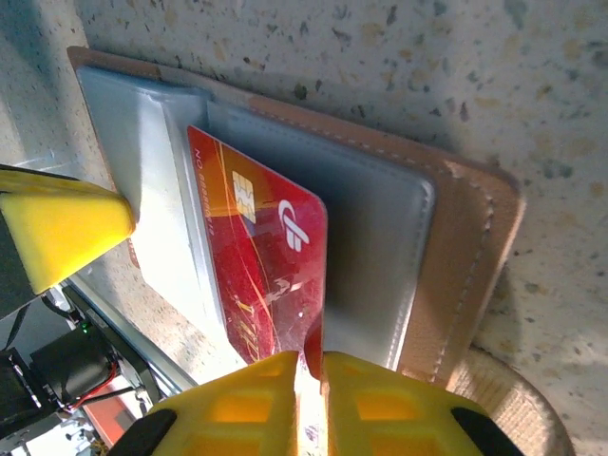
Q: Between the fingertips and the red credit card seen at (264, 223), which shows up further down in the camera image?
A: The fingertips.
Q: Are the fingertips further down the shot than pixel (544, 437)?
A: No.
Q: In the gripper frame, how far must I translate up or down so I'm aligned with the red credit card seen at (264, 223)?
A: Up by 35 mm.
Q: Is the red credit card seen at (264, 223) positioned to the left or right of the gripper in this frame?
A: Left.
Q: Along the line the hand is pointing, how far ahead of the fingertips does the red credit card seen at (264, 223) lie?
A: Approximately 12 mm.
